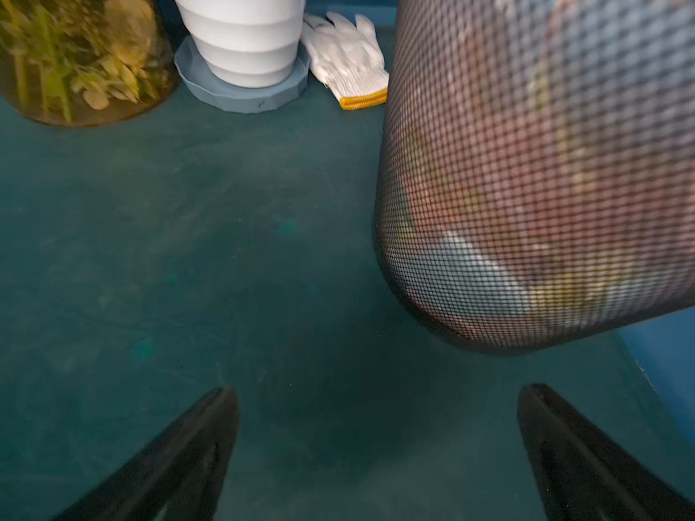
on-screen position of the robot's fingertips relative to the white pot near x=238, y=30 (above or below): Below.
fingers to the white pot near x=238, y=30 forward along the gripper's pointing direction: 24.5 cm.
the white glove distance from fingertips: 36.2 cm.
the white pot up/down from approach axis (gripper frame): 12.3 cm up.
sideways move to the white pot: 11.6 cm left.
